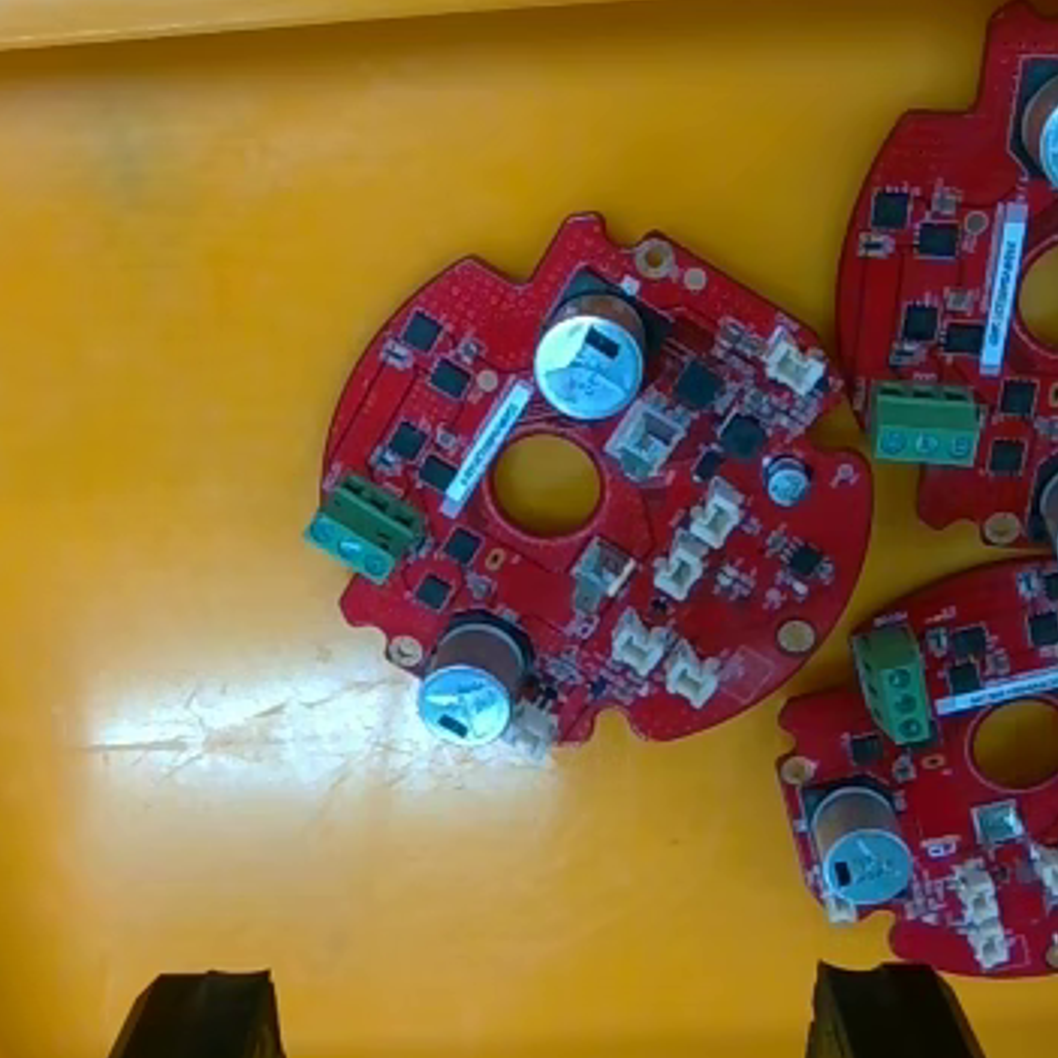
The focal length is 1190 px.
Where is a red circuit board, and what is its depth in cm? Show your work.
Pixel: (776, 586)
Endpoints: (370, 345), (820, 637)
Size in pixels = √((820 - 370)² + (637 - 345)²) = 536 px
Physical size ≈ 9.1 cm
Depth = focal length × physical size / size in pixels = 1190 × 9.1 / 536 = 20.2 cm
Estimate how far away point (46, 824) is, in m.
0.246
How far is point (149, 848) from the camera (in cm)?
24.9
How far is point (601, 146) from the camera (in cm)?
18.3
